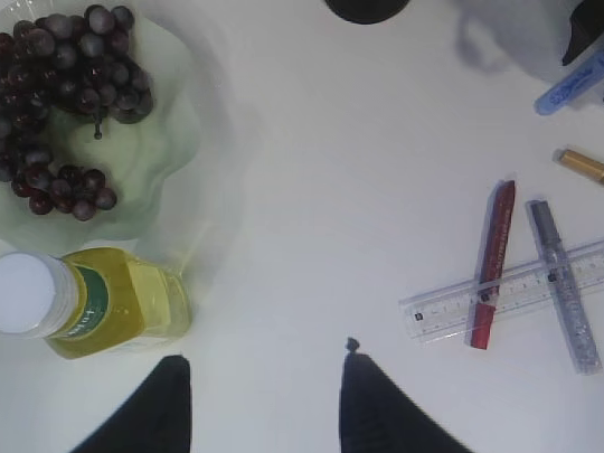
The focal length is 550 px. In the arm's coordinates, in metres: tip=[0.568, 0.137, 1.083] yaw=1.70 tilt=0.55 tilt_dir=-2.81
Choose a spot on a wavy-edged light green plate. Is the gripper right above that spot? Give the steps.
Wavy-edged light green plate: at (140, 153)
Going straight down, the gripper lands at: (308, 357)
Offset right in the picture ≈ -0.142 m
Offset up in the picture ≈ 0.170 m
Picture right, in the arm's axes = (cos(yaw), sin(yaw)) = (cos(1.70), sin(1.70)) = (-0.129, 0.992)
Picture up, in the arm's axes = (-sin(yaw), cos(yaw)) = (-0.992, -0.129)
Move = offset right * picture right + offset up * picture up = -0.142 * (-0.129, 0.992) + 0.170 * (-0.992, -0.129) = (-0.150, -0.163) m
Goal = tip + move = (0.568, 0.137) + (-0.150, -0.163) = (0.418, -0.026) m
Length of the move = sqrt((-0.150)^2 + (-0.163)^2) = 0.222 m
Lined up (within 0.02 m)? 0.222 >= 0.02, so no
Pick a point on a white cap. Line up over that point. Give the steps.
White cap: at (26, 290)
Going straight down, the gripper lands at: (308, 357)
Offset right in the picture ≈ -0.123 m
Offset up in the picture ≈ 0.034 m
Picture right, in the arm's axes = (cos(yaw), sin(yaw)) = (cos(1.70), sin(1.70)) = (-0.129, 0.992)
Picture up, in the arm's axes = (-sin(yaw), cos(yaw)) = (-0.992, -0.129)
Move = offset right * picture right + offset up * picture up = -0.123 * (-0.129, 0.992) + 0.034 * (-0.992, -0.129) = (-0.018, -0.126) m
Goal = tip + move = (0.568, 0.137) + (-0.018, -0.126) = (0.550, 0.011) m
Length of the move = sqrt((-0.018)^2 + (-0.126)^2) = 0.127 m
Already lined up (within 0.02 m)? 0.127 >= 0.02, so no
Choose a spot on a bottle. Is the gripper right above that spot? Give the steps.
Bottle: at (91, 301)
Going straight down, the gripper lands at: (308, 357)
Offset right in the picture ≈ -0.107 m
Offset up in the picture ≈ 0.031 m
Picture right, in the arm's axes = (cos(yaw), sin(yaw)) = (cos(1.70), sin(1.70)) = (-0.129, 0.992)
Picture up, in the arm's axes = (-sin(yaw), cos(yaw)) = (-0.992, -0.129)
Move = offset right * picture right + offset up * picture up = -0.107 * (-0.129, 0.992) + 0.031 * (-0.992, -0.129) = (-0.017, -0.110) m
Goal = tip + move = (0.568, 0.137) + (-0.017, -0.110) = (0.551, 0.027) m
Length of the move = sqrt((-0.017)^2 + (-0.110)^2) = 0.111 m
Lined up (within 0.02 m)? 0.111 >= 0.02, so no
